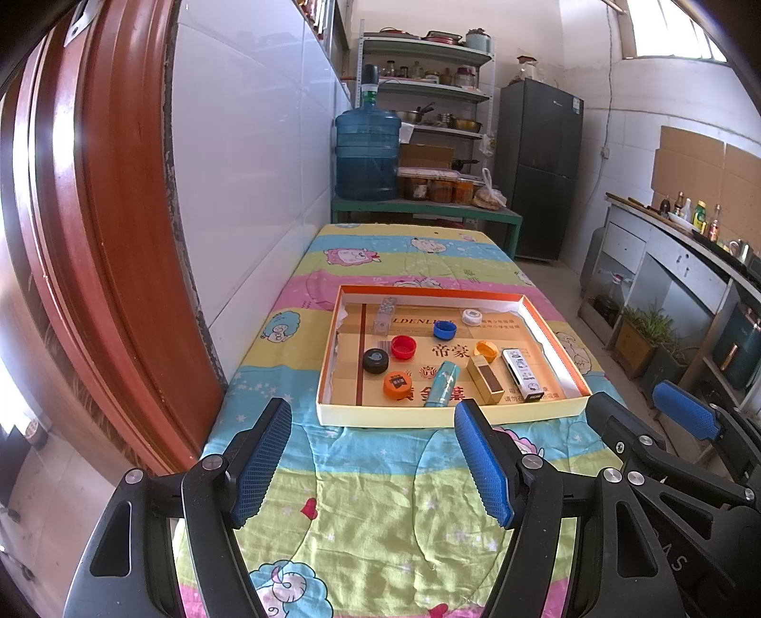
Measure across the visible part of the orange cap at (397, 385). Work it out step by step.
True size ≈ 3.0 cm
Opposite edges: (383, 384), (412, 387)
Size in pixels = √((412 - 383)² + (387 - 384)²) = 29 px
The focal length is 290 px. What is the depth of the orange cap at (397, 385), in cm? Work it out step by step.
Distance = focal length · true size / size in pixels = 290 · 3.0 / 29 = 30.0 cm
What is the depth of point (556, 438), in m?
0.252
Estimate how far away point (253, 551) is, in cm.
16.0
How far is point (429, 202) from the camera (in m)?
1.145
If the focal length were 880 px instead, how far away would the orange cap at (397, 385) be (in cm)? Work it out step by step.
Distance = focal length · true size / size in pixels = 880 · 3.0 / 29 = 91.0 cm
